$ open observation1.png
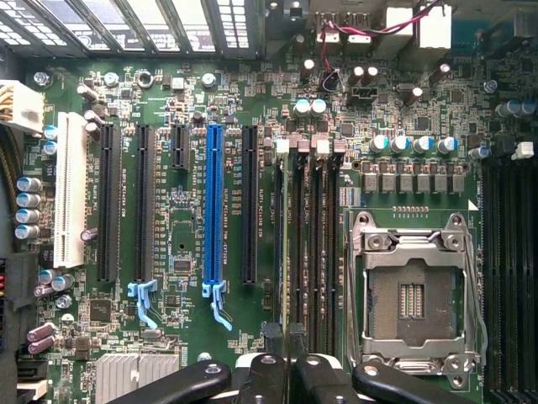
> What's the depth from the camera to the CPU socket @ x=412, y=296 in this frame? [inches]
7.6 in
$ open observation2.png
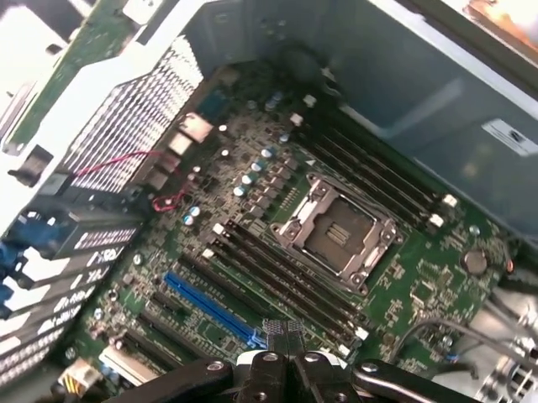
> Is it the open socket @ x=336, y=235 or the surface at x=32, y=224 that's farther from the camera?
the open socket @ x=336, y=235
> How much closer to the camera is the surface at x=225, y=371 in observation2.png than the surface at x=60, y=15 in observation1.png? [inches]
2.9 in
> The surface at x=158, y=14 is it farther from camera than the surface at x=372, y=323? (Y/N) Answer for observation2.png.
N
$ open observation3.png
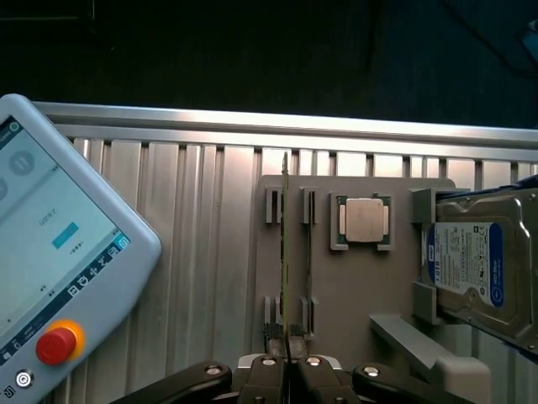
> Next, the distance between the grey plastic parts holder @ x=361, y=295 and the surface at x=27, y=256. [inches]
12.8 in
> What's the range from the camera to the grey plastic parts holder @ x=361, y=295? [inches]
13.4 in
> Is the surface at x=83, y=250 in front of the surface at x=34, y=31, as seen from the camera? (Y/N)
Y
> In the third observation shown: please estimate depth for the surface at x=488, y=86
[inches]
50.5 in
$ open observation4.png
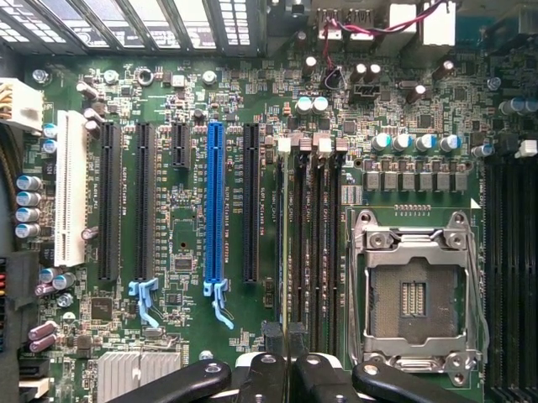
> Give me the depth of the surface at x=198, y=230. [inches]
7.7 in
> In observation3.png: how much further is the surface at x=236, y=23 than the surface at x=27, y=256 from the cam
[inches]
37.7 in
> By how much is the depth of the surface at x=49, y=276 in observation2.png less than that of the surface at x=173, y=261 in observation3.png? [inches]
5.9 in
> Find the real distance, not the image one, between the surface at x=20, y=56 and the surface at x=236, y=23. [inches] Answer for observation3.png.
32.1 in
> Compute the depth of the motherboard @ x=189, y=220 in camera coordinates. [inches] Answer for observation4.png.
7.7 in
